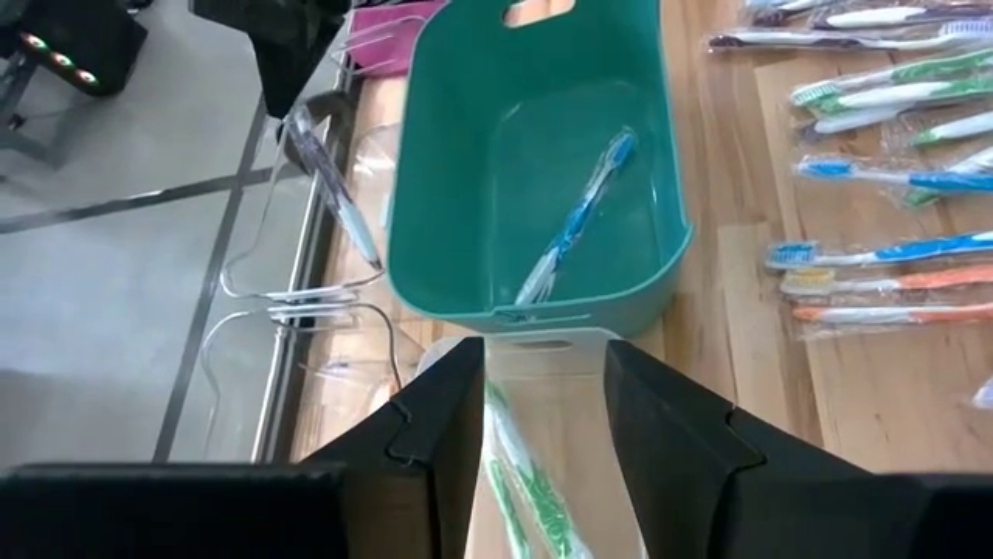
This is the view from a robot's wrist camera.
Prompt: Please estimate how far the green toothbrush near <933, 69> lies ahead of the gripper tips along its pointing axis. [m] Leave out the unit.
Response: 0.284

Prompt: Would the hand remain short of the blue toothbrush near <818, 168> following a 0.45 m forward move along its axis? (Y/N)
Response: N

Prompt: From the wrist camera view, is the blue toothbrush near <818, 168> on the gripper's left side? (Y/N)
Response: N

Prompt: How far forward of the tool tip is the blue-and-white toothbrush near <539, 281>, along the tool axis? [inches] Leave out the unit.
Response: 11.4

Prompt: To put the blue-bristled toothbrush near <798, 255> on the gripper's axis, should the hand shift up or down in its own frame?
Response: down

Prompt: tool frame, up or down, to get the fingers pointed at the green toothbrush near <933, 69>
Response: up

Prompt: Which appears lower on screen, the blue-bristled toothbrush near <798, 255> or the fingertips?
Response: the fingertips

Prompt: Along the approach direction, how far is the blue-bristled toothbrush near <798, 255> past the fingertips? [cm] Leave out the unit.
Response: 23.0

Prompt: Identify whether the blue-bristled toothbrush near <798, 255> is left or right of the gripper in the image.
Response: right

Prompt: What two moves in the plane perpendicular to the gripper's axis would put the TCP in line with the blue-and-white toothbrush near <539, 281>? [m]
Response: right by 0.021, down by 0.082

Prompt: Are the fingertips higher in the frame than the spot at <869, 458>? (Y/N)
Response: Y

